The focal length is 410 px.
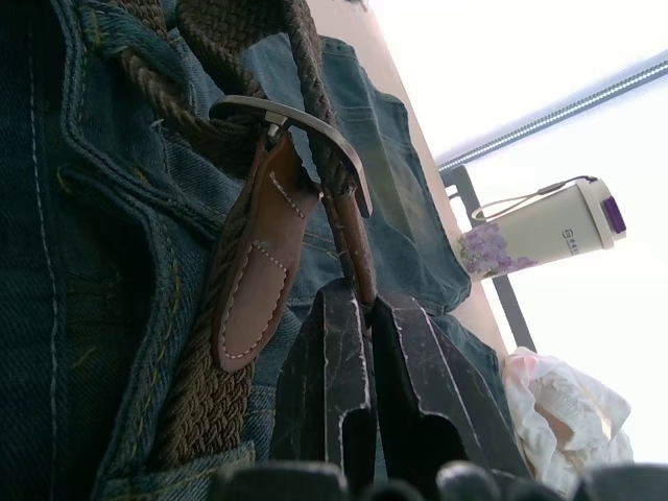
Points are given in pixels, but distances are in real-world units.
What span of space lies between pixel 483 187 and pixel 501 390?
458mm

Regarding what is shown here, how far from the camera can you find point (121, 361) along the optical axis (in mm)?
111

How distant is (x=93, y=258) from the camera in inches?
4.48

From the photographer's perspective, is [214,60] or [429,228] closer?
[214,60]

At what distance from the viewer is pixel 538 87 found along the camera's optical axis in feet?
2.473

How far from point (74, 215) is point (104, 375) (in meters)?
0.045

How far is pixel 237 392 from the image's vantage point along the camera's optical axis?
0.101 metres

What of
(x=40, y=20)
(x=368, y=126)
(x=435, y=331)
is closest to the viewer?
(x=435, y=331)

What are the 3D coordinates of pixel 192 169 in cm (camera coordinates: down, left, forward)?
(-3.1, 5.5, 15.7)

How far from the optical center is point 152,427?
0.091 meters

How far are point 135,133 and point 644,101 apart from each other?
85.8 cm

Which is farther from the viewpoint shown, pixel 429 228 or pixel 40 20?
pixel 429 228

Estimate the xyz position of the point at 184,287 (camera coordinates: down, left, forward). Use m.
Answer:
(0.010, 0.039, 0.105)

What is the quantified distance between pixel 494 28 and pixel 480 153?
0.238m

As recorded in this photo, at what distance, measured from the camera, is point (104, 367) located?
4.19 inches

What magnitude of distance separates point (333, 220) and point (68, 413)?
0.078 m

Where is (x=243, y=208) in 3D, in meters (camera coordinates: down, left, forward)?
(-0.009, 0.021, 0.093)

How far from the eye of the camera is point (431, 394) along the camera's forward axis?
0.063 metres

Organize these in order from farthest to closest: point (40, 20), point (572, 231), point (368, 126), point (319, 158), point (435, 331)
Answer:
point (572, 231), point (368, 126), point (40, 20), point (319, 158), point (435, 331)

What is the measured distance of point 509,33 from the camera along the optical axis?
762 millimetres

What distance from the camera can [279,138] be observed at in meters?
0.097

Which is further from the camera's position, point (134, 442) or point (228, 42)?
point (228, 42)

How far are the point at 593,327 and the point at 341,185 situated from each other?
0.776m
